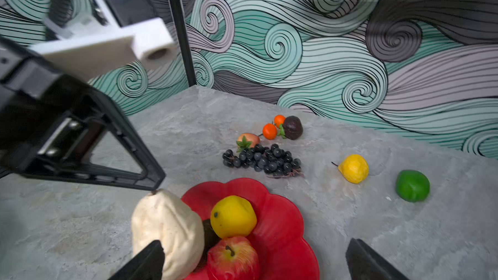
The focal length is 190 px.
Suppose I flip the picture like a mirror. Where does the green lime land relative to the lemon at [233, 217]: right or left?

Left

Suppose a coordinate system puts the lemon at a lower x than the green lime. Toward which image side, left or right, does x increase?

Right

